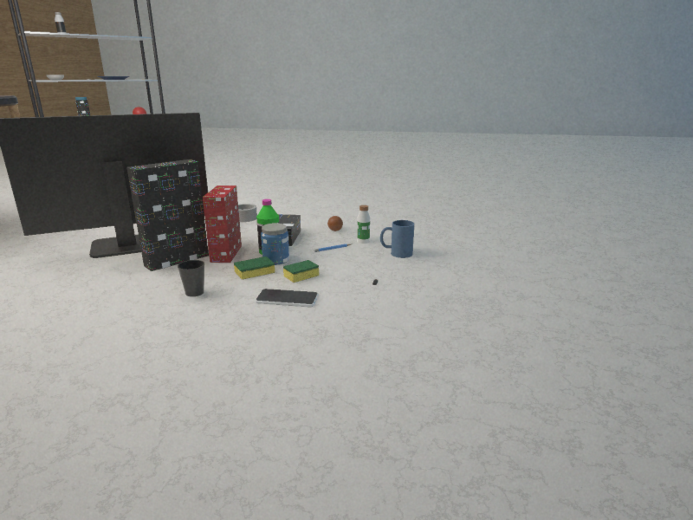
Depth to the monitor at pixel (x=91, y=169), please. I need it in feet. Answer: Estimated at 4.7 ft.
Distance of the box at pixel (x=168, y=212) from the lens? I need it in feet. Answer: 4.4 ft from the camera.
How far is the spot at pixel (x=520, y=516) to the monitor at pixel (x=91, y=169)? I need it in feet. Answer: My estimate is 4.7 ft.
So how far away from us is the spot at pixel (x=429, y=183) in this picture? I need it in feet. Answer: I'd estimate 8.0 ft.
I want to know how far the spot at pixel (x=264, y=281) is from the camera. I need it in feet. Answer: Estimated at 4.3 ft.
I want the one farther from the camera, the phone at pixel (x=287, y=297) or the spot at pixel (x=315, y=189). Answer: The spot at pixel (x=315, y=189) is further away.
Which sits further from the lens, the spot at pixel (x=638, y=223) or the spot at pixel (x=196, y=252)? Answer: The spot at pixel (x=638, y=223) is further away.
